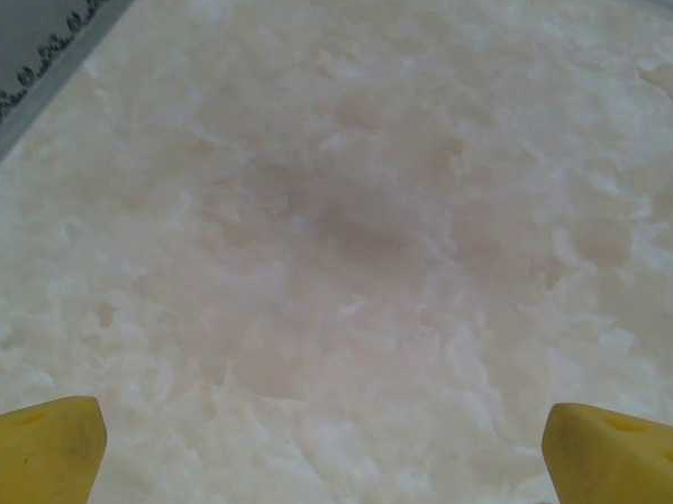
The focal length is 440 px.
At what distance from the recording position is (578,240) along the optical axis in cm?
27.6

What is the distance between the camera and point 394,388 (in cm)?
23.7

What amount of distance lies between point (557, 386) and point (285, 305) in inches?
6.17

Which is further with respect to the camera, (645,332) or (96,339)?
(645,332)

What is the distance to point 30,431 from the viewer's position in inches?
2.83

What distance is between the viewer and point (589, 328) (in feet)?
0.845

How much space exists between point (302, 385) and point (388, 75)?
0.211 m

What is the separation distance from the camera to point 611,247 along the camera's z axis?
0.905 feet

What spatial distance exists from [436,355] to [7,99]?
0.347 m

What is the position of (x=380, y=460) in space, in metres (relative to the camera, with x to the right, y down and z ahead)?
(0.022, 0.107, 0.224)

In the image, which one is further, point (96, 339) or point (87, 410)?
point (96, 339)

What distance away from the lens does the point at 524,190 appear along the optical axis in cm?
28.4

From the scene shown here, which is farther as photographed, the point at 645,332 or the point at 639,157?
the point at 639,157

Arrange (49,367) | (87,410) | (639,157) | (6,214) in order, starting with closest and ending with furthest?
1. (87,410)
2. (49,367)
3. (6,214)
4. (639,157)

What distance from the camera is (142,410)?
222 mm

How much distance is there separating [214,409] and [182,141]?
162 millimetres

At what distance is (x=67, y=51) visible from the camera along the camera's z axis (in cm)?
30.0

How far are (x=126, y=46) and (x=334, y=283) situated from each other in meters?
0.216

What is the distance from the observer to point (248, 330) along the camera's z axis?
24.0 cm

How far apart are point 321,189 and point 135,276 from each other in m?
0.120

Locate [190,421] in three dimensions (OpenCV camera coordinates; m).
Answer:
(-0.075, 0.087, 0.222)

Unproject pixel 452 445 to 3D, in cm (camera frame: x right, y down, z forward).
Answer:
(6.0, 10.1, 23.0)

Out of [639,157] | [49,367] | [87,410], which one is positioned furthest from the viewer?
[639,157]
